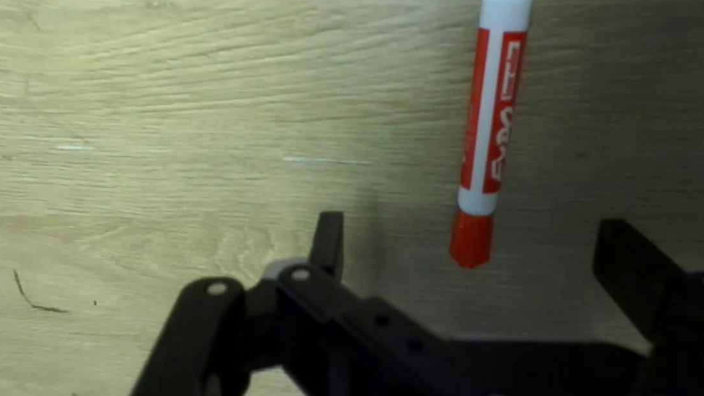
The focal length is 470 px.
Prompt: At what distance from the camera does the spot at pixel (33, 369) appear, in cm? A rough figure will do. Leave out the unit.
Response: 32

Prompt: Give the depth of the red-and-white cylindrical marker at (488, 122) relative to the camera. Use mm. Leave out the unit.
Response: 188

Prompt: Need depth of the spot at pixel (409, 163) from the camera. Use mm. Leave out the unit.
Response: 212

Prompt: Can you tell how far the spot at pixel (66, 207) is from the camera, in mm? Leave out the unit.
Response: 263

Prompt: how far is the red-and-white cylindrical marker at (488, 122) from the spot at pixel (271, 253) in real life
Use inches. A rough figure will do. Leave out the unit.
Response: 5

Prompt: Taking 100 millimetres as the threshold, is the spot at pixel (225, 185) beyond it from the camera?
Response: Yes.

